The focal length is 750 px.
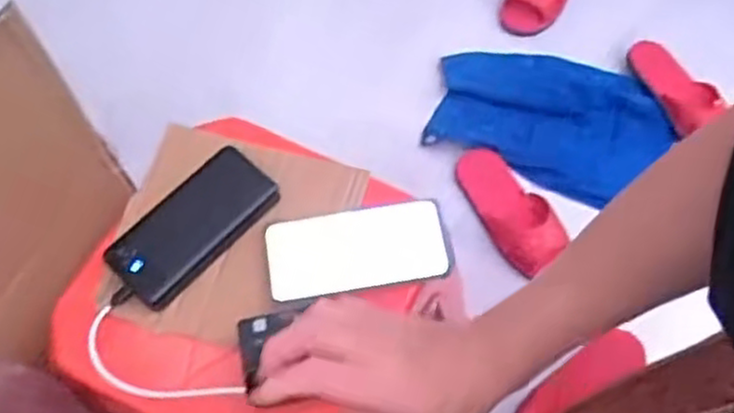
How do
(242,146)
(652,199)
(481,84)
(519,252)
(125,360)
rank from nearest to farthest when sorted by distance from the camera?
(652,199)
(125,360)
(242,146)
(519,252)
(481,84)

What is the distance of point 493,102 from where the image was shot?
4.251 feet

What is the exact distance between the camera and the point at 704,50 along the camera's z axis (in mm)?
1669

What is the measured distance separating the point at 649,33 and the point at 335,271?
1308 millimetres

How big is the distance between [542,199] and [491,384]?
798 millimetres

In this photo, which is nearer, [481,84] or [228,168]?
[228,168]

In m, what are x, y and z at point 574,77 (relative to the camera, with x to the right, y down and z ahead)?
(0.371, -0.230, 1.315)

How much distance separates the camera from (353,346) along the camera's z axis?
1.475ft

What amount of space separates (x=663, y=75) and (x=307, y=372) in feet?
3.438

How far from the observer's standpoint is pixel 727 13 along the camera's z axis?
157.3 cm

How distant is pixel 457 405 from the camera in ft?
1.453

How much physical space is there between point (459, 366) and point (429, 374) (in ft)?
0.060

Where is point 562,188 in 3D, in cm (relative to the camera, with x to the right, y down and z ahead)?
(32.8, -3.0, 123.5)

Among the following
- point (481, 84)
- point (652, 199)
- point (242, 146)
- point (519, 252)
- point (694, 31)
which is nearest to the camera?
point (652, 199)

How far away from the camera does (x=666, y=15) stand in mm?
1643

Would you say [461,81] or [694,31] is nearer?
[461,81]

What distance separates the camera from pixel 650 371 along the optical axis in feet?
2.178

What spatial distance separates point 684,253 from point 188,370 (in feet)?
1.421

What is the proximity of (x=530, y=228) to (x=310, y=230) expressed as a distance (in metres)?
0.559

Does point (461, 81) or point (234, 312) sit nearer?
point (234, 312)

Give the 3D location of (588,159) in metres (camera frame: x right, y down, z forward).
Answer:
(0.376, -0.079, 1.251)

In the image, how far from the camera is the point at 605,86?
1.293 meters

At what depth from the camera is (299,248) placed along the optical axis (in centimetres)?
68.8
